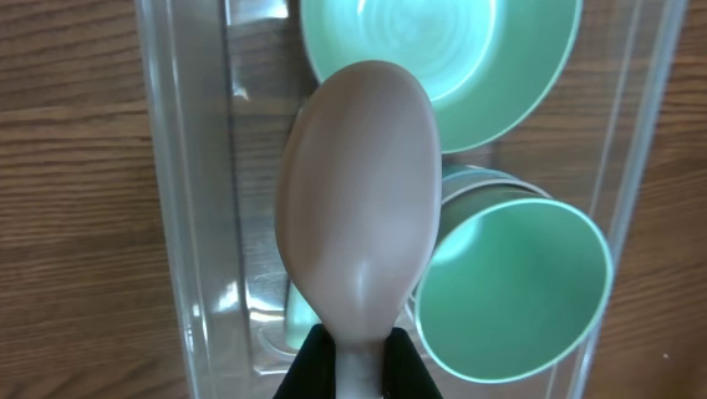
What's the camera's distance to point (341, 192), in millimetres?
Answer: Approx. 83 mm.
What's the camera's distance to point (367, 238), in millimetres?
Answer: Approx. 83 mm.
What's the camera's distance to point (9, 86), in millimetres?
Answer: Approx. 204 mm.
